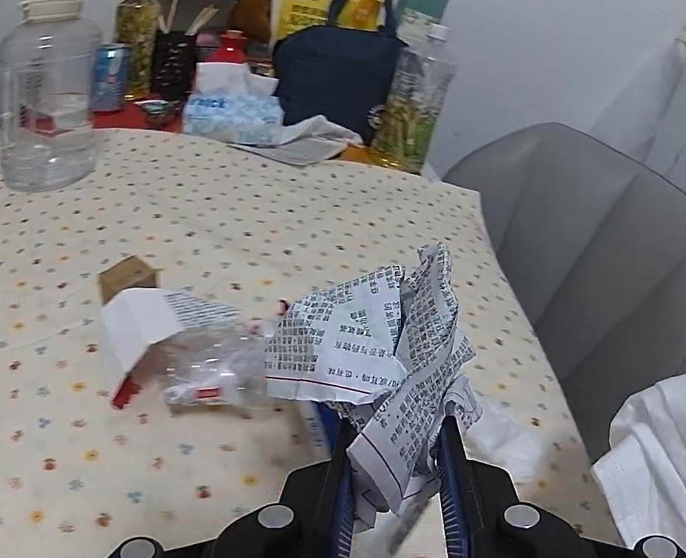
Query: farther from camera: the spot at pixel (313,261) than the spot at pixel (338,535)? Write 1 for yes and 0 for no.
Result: 1
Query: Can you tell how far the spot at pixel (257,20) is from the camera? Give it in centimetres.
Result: 84.3
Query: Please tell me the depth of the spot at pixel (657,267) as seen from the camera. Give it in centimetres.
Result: 51.7
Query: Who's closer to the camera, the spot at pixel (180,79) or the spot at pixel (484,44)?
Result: spot at pixel (180,79)
